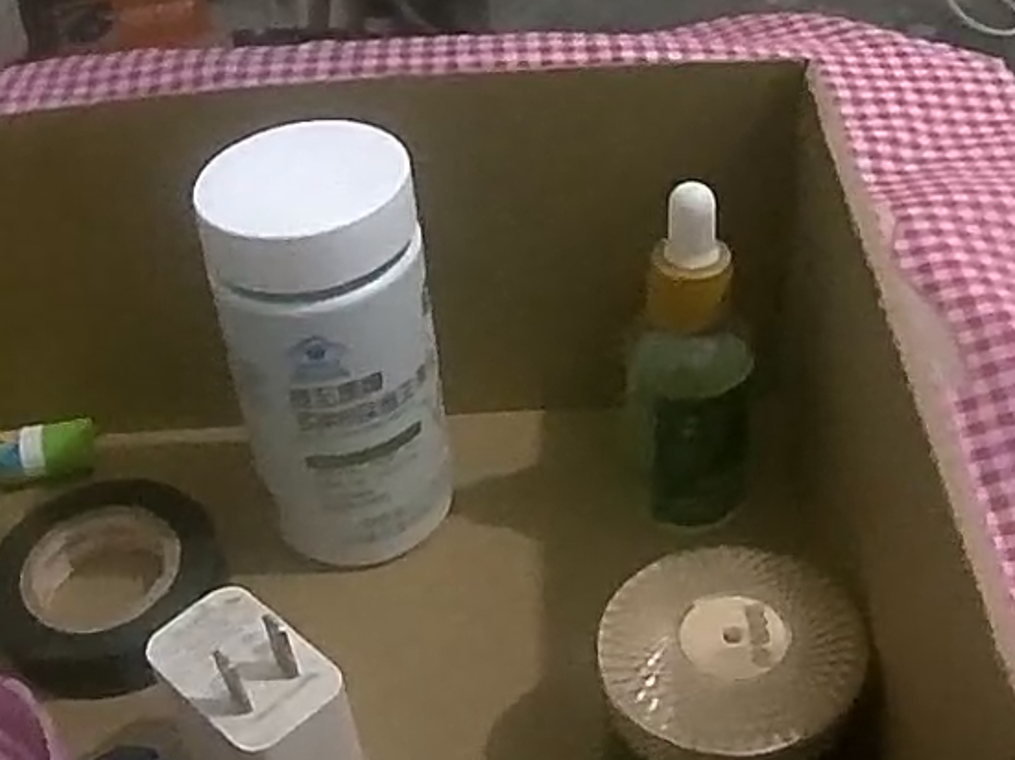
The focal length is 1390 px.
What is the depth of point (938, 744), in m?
0.227
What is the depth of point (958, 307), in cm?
40.9
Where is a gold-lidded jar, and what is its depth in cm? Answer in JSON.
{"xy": [729, 685], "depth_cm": 27.1}
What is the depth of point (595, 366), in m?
0.384
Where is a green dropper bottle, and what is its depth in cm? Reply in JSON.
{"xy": [694, 369], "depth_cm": 32.6}
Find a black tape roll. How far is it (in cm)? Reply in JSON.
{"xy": [100, 576], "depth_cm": 34.1}
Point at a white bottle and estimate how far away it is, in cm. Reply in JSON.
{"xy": [325, 334], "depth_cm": 30.1}
